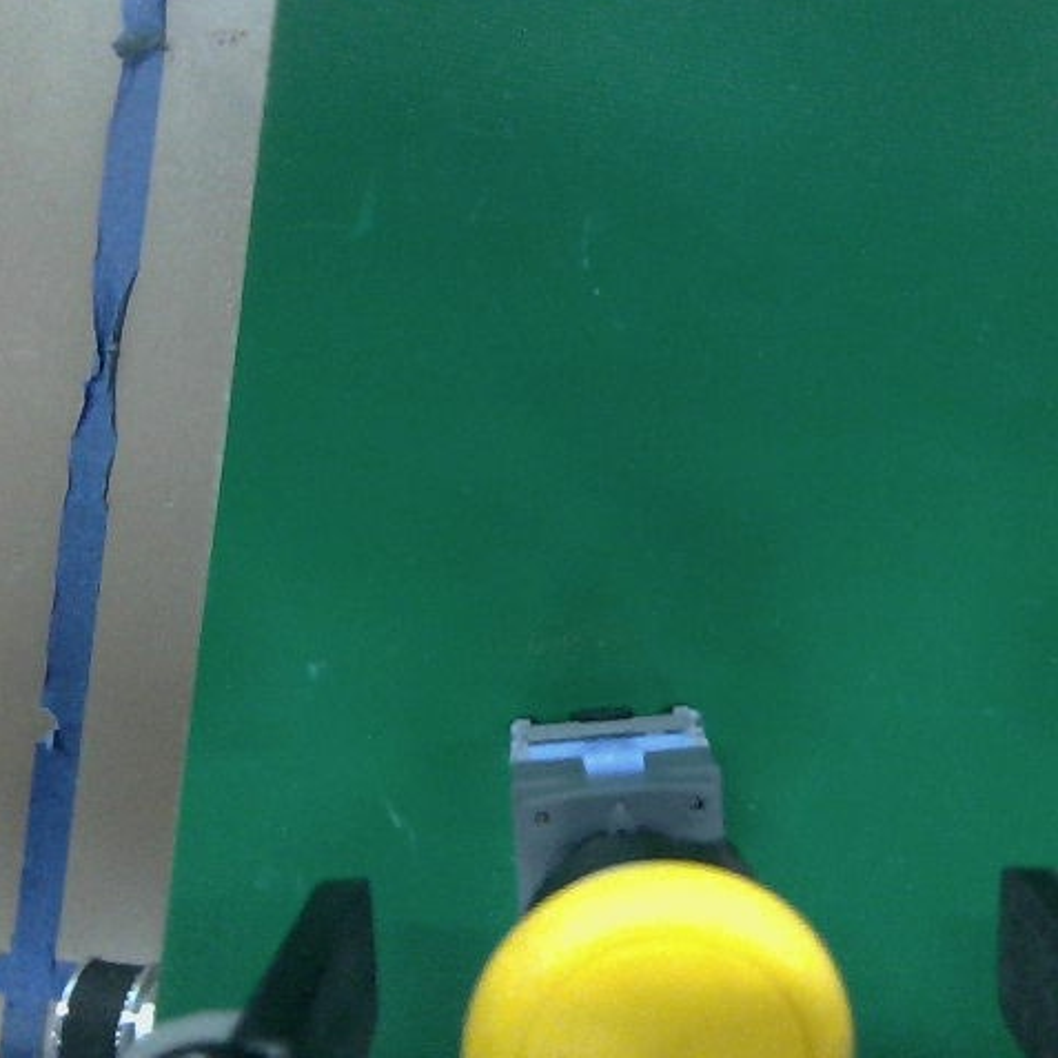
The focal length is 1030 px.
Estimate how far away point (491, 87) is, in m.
0.158
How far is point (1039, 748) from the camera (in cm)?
17.2
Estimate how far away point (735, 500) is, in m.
0.166
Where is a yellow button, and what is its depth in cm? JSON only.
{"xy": [650, 959], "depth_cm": 9.6}
